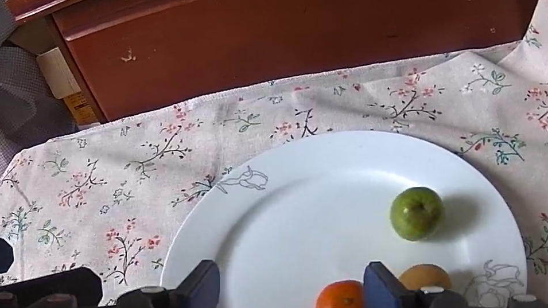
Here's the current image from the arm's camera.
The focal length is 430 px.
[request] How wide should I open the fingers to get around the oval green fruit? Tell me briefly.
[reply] I'd estimate 31 mm.
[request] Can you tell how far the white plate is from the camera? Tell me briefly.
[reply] Close to 265 mm.
